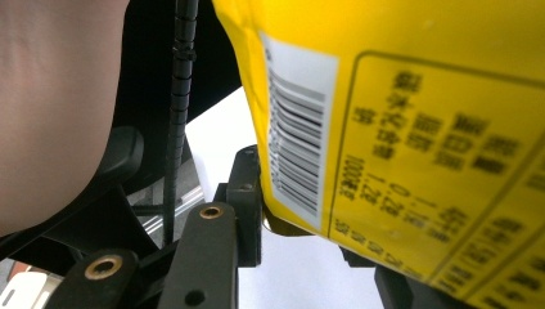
Tell me the distance from the viewpoint to the spot at (x=189, y=249). Use cm. Leave out the unit.
Answer: 6.7
Tell me the distance from the viewpoint to the spot at (x=115, y=280). Use cm. Leave out the unit.
Answer: 6.2
Tell me the distance from the viewpoint to the spot at (x=131, y=271). Use cm. Leave out the unit.
Answer: 6.5
Tell me the distance from the viewpoint to the spot at (x=109, y=265). Use cm. Leave out the unit.
Answer: 6.9
Tell me the distance from the viewpoint to the spot at (x=84, y=197). Use cm. Leave out the unit.
Answer: 26.6
